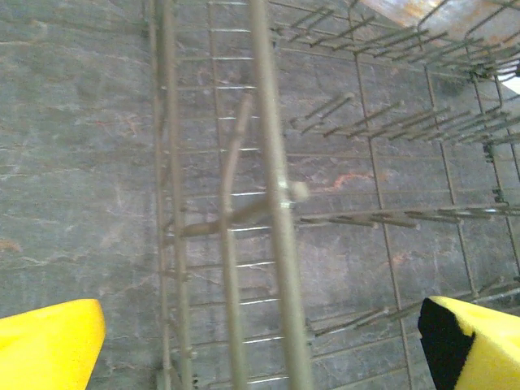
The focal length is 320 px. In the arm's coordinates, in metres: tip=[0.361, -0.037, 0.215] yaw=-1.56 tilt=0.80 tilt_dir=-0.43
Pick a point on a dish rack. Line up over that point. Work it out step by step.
Dish rack: pixel (313, 175)
Where the gripper would land: (168, 292)
Offset right in the picture ≈ 0.148 m
Offset up in the picture ≈ 0.121 m
Picture right, in the arm's axes = (cos(yaw), sin(yaw)) = (cos(-1.56), sin(-1.56)) = (0.011, -1.000)
Picture up, in the arm's axes = (-sin(yaw), cos(yaw)) = (1.000, 0.011)
Move = offset right × picture right + offset up × picture up = 0.148 × (0.011, -1.000) + 0.121 × (1.000, 0.011) = (0.123, -0.147) m
Goal = tip + move = (0.361, -0.037) + (0.123, -0.147) = (0.484, -0.184) m
Length of the move = √(0.123² + (-0.147)²) = 0.192 m
Lined up to begin with (within 0.02 m)? 0.192 ≥ 0.02, so no
